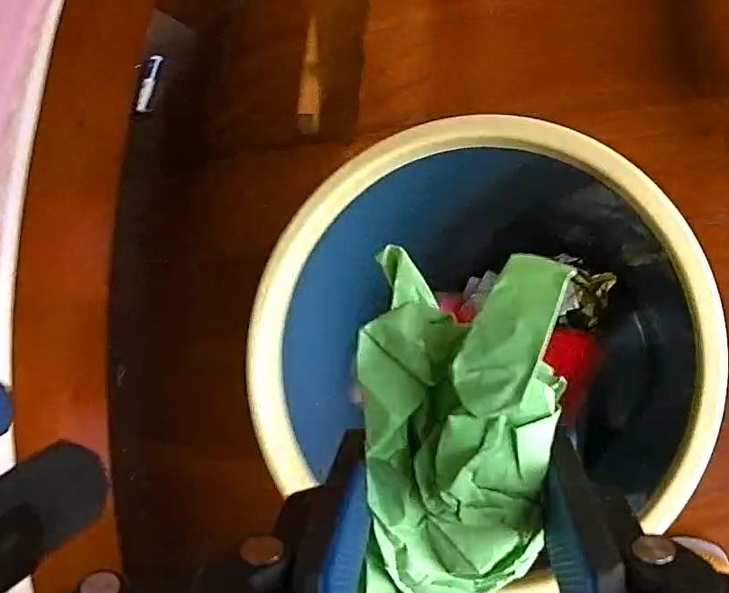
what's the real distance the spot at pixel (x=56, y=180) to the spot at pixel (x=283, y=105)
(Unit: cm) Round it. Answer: Roughly 29 centimeters.
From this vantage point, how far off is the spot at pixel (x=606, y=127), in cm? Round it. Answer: I'd say 46 centimeters.
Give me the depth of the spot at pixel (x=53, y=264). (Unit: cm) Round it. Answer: Approximately 46 centimeters.
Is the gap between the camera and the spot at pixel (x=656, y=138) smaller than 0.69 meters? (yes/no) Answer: Yes.
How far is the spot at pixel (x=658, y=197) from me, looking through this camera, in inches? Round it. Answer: Roughly 8 inches.
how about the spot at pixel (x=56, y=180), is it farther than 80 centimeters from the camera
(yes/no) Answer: No.
